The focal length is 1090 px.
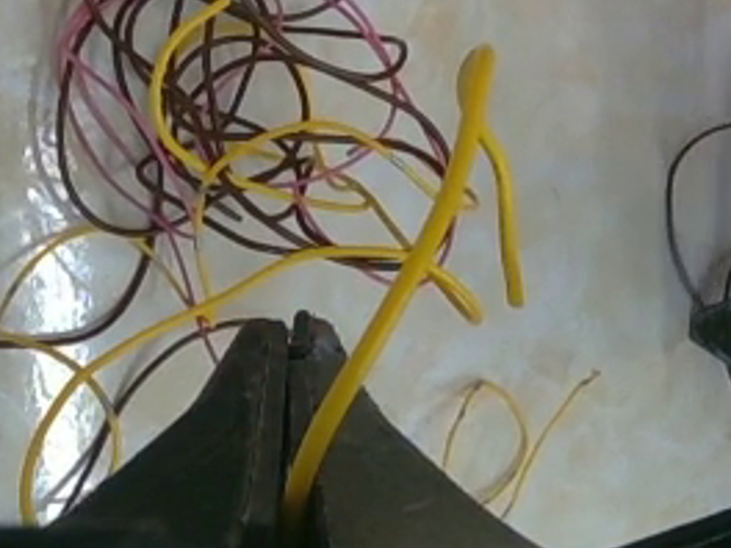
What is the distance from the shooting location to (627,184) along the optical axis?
0.383 meters

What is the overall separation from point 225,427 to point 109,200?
0.168 meters

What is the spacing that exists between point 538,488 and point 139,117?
0.186 meters

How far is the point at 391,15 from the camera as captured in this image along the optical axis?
0.312 m

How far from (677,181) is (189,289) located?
0.205m

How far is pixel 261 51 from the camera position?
283mm

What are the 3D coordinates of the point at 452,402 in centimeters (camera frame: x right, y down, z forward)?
(2.6, 3.9, 33.9)

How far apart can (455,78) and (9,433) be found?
16.7 centimetres

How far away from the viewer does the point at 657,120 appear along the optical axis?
1.286ft

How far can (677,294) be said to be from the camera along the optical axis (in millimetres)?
406

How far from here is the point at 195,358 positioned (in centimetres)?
28.0

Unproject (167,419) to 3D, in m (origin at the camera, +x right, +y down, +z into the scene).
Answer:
(-0.051, 0.037, 0.276)

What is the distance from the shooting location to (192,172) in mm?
271

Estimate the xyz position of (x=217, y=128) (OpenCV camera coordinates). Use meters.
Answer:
(-0.038, -0.037, 0.275)

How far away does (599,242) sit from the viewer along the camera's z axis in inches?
14.82

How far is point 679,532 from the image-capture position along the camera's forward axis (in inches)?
16.39

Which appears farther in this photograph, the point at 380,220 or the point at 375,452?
the point at 380,220

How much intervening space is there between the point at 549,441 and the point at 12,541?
0.345 meters
